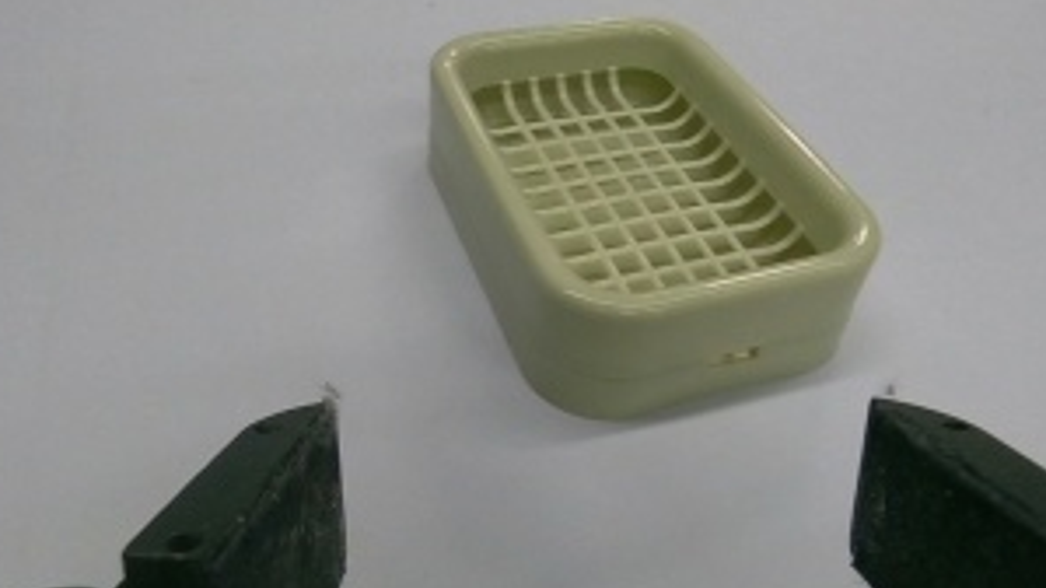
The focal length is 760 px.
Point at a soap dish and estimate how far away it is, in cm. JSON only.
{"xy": [655, 215], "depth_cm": 19.8}
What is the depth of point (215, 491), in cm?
7.6
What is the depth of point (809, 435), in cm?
17.7
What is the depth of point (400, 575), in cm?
15.0
